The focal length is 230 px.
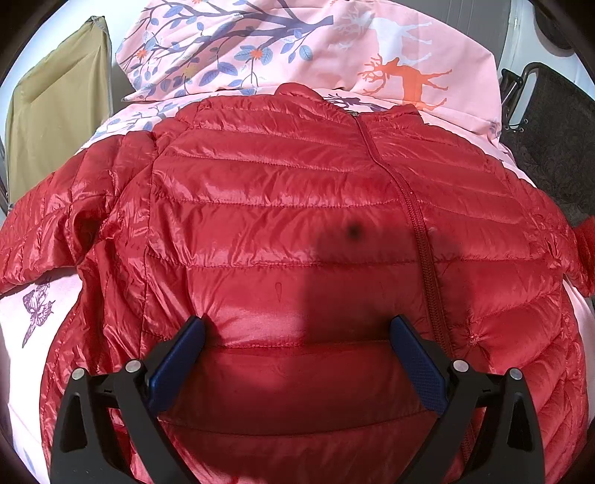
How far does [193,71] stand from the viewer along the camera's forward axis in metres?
0.33

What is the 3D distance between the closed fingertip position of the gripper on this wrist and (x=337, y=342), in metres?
0.03

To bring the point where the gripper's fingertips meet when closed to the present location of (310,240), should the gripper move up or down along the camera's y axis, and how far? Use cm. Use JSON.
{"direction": "up", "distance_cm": 4.1}

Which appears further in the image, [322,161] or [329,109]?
[329,109]

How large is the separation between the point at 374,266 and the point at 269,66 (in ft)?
1.51

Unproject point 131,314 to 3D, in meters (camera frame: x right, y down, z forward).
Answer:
(-0.092, 0.034, 0.098)

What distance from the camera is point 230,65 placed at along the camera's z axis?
0.34 meters

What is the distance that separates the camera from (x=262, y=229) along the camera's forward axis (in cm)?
12.9

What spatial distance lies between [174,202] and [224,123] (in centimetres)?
10.4

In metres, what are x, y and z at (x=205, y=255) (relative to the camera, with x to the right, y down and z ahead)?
(-0.052, 0.002, 0.120)

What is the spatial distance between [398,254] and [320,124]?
0.530 feet

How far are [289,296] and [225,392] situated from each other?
0.187 ft

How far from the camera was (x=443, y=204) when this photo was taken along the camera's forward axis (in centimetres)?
14.8

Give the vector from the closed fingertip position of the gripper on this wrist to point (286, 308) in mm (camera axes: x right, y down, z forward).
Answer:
(-5, -8, -23)

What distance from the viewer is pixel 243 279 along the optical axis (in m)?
0.11

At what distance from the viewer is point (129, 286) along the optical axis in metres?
0.11

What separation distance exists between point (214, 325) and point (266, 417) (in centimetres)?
5.2

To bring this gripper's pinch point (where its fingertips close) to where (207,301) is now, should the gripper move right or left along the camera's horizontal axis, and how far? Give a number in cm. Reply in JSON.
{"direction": "left", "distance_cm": 4.6}

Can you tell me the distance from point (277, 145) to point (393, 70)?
40.7 centimetres

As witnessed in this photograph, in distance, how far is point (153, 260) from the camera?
11.4 cm

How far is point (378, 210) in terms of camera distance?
13.9 cm

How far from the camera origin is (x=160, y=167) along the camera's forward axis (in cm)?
14.5

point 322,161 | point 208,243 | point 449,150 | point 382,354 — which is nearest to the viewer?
point 382,354

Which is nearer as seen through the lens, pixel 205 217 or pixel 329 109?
pixel 205 217

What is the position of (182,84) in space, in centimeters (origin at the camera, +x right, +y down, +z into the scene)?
(-25.6, -37.1, 35.0)

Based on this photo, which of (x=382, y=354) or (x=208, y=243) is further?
(x=208, y=243)

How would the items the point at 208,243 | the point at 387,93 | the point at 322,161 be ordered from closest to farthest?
the point at 208,243 < the point at 322,161 < the point at 387,93
